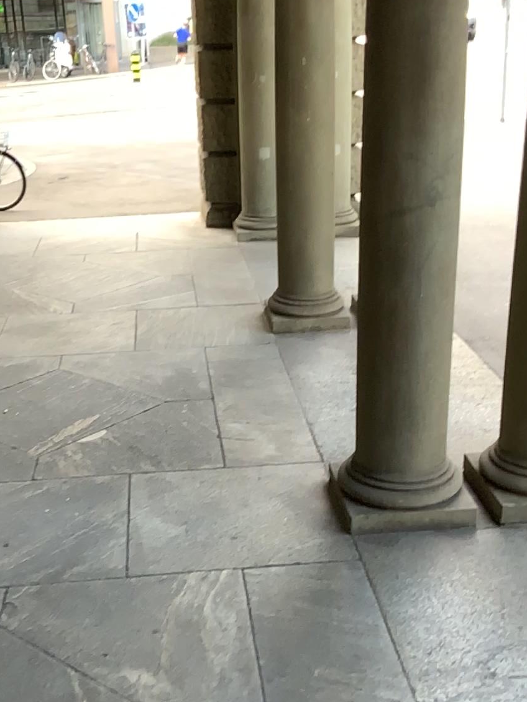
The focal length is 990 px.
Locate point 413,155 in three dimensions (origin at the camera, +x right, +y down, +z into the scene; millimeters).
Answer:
(583, -755, 3941)

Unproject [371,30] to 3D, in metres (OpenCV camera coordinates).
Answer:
(0.42, -1.24, 3.97)

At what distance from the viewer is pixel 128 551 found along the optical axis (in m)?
4.29

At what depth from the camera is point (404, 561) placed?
164 inches

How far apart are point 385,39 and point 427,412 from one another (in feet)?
5.09

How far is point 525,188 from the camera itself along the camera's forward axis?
414cm

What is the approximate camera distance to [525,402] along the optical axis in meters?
4.40

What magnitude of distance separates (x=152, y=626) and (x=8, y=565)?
806 mm

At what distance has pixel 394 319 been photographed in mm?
4175

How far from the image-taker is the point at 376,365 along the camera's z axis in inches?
169

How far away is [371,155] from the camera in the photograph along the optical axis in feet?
13.2

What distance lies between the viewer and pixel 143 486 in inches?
191

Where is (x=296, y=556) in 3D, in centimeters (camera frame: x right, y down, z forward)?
(14, 89, 423)

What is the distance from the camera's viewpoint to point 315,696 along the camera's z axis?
10.9 ft
